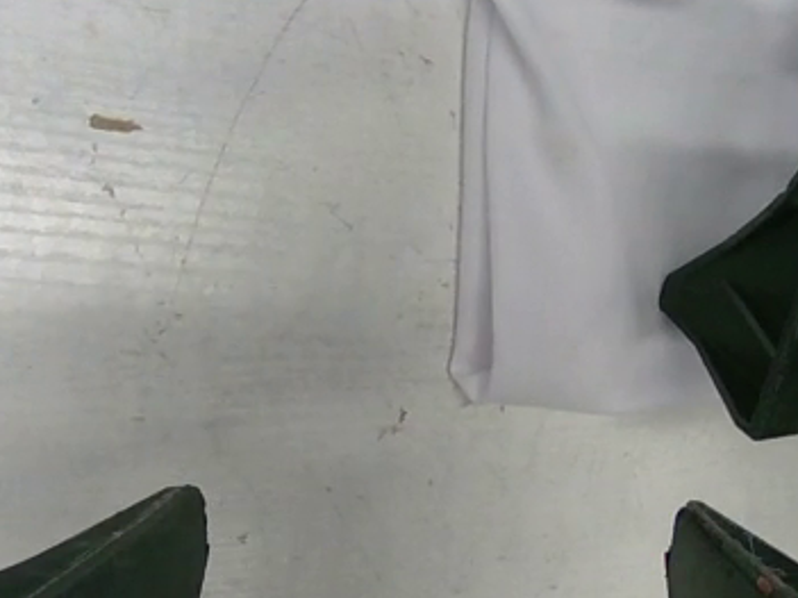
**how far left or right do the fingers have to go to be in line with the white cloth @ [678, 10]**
Right 7.3 centimeters.

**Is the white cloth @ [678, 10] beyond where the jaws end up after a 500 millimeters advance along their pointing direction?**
No.

